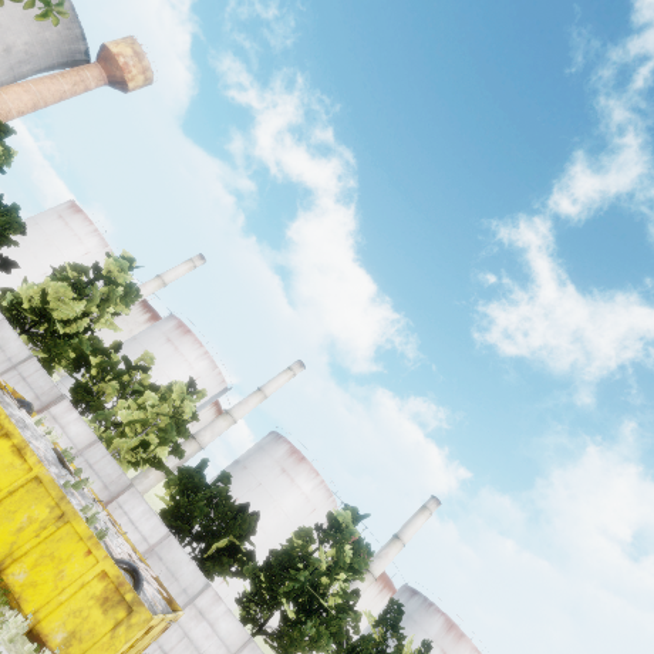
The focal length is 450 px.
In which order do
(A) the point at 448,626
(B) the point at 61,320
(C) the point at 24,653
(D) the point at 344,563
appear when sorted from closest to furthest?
1. (C) the point at 24,653
2. (D) the point at 344,563
3. (B) the point at 61,320
4. (A) the point at 448,626

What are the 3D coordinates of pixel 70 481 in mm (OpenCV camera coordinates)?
(-8408, 5186, 15224)

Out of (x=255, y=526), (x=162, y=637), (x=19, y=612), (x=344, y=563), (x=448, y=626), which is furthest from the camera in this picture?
(x=448, y=626)

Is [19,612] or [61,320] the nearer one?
[19,612]

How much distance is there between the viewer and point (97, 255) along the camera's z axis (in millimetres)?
67652

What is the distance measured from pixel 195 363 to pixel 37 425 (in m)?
40.9

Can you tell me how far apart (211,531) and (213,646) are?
21.9 feet

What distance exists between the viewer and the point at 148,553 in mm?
19854

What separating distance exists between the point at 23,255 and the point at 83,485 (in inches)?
2260

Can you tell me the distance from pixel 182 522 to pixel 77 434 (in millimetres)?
7432

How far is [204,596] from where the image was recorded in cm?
1913

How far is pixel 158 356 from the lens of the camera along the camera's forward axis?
57.2 m

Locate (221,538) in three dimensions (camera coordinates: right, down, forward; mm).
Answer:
(-5879, 11953, 24974)

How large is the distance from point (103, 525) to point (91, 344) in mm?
18073

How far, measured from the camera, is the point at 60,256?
65.2 meters

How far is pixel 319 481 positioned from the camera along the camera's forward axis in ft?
169

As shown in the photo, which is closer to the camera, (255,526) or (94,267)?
(255,526)

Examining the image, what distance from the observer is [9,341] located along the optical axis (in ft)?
80.1

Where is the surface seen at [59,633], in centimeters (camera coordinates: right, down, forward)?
(-731, 846, 1229)

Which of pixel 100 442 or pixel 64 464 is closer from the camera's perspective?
pixel 64 464

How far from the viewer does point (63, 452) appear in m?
17.4

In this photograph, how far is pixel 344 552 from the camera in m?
23.2

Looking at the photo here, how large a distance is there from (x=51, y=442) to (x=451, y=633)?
44158 mm
